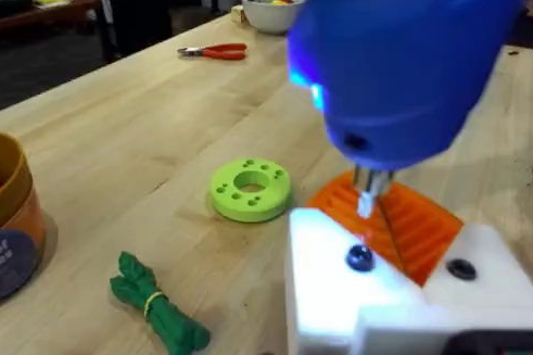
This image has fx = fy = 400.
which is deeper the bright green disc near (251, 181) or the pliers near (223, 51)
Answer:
the pliers
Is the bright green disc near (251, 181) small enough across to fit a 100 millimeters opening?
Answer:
yes
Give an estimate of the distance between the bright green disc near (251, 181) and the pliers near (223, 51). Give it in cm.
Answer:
41.3 centimeters
